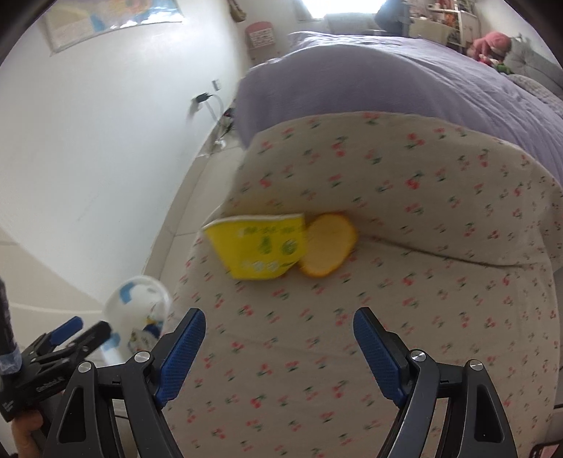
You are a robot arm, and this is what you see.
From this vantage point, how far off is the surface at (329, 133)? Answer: 0.194 metres.
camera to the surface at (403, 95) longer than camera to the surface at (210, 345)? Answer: No.
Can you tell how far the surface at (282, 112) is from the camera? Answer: 0.218 metres.
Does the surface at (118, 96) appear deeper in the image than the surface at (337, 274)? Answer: Yes.
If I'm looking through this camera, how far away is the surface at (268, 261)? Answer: 0.240 metres.
